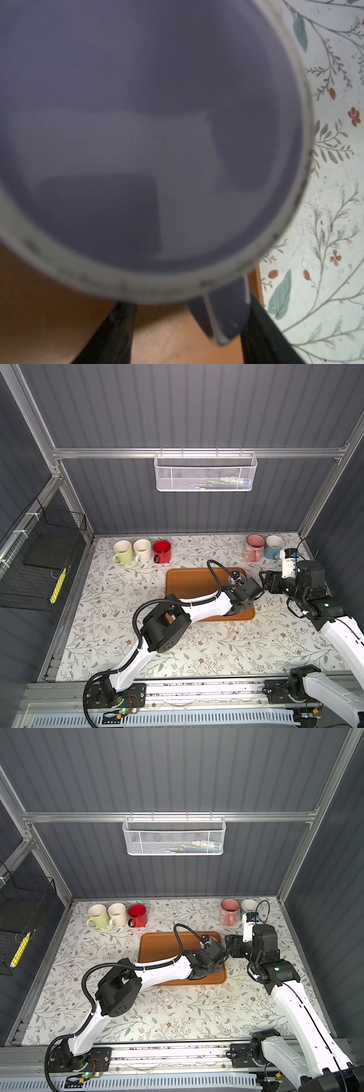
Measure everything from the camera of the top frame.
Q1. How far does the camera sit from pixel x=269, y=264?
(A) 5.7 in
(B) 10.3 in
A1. A

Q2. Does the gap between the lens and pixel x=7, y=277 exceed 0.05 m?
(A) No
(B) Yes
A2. B

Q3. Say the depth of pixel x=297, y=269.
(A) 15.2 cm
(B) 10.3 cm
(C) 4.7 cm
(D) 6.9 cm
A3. A

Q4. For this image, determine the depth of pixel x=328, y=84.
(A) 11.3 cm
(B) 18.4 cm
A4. B

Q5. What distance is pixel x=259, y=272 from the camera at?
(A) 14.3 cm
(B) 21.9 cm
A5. A

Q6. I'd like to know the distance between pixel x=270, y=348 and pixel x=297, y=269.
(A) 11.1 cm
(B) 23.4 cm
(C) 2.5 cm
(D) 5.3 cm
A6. A

